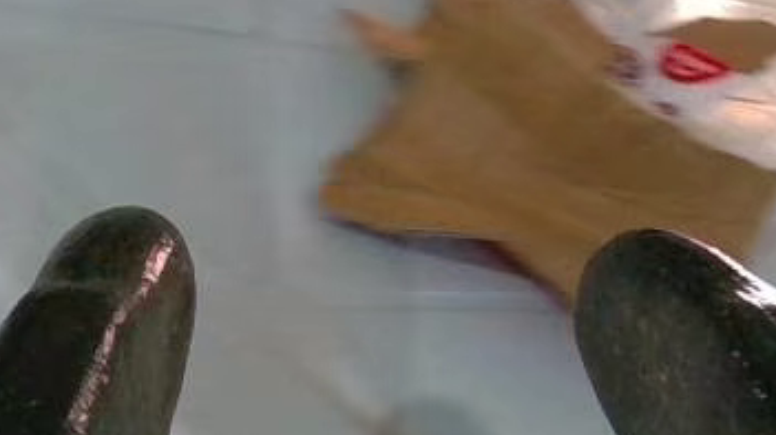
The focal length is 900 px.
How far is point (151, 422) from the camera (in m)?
0.083
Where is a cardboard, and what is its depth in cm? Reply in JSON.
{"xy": [511, 146], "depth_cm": 24.9}
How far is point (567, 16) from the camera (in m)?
0.318
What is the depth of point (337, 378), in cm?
17.9
